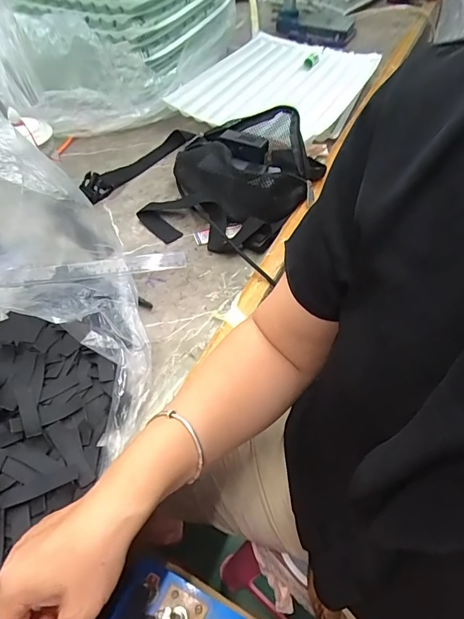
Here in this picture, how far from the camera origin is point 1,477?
0.377 m

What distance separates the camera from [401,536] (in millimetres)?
246

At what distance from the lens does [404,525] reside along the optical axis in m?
0.241

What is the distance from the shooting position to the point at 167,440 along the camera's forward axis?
0.325 metres

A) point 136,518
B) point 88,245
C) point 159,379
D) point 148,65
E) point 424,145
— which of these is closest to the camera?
point 424,145

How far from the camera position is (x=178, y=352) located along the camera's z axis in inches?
19.22

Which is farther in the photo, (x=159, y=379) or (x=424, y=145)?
(x=159, y=379)

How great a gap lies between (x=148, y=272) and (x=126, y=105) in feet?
1.391

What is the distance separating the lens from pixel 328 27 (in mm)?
1139

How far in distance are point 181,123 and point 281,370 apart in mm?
686

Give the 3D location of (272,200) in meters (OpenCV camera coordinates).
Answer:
(0.061, -0.165, 0.630)

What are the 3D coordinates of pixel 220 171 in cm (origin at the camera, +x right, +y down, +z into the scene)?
(-1.8, -21.0, 63.0)

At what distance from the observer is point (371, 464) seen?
248 millimetres

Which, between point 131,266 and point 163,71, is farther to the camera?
point 163,71

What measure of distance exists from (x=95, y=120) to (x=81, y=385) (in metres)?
0.560

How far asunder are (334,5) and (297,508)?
1.460 meters

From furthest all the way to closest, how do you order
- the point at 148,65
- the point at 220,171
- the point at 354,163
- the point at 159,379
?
the point at 148,65 > the point at 220,171 > the point at 159,379 > the point at 354,163

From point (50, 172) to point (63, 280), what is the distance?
0.454 feet

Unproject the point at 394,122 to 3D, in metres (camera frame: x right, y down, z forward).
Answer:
(0.091, -0.104, 0.232)

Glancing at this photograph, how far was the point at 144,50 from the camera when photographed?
31.56 inches

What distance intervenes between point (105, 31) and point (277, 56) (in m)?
0.413

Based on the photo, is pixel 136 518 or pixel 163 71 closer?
pixel 136 518

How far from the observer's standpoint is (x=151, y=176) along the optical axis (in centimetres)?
72.9
